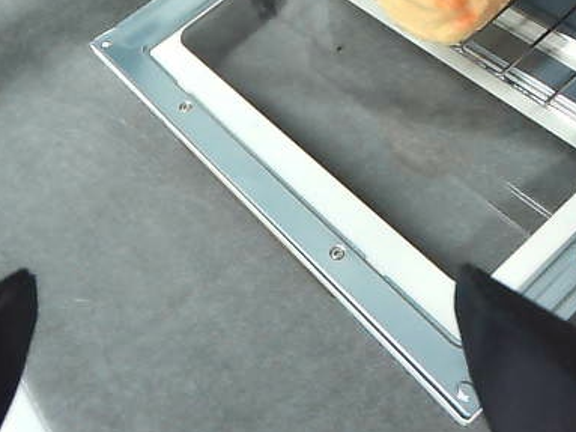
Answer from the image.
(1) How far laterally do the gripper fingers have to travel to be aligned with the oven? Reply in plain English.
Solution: Roughly 14.9 cm to the right for the oven.
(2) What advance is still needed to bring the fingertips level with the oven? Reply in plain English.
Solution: 22.9 cm ahead.
